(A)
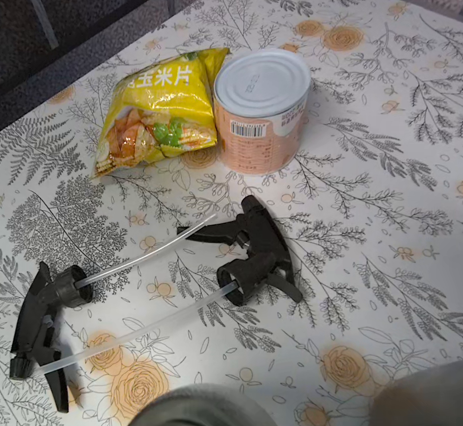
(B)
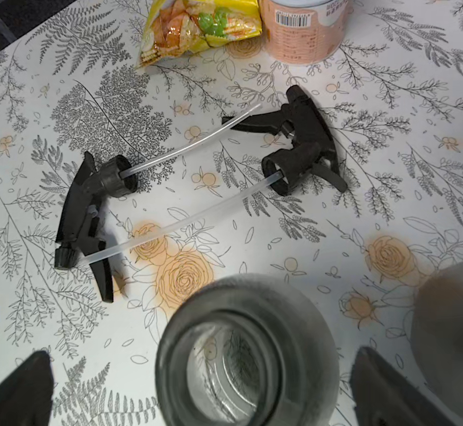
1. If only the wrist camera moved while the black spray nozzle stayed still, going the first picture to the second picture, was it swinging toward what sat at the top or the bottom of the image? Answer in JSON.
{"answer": "the bottom"}
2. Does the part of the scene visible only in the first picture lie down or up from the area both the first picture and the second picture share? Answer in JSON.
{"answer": "up"}
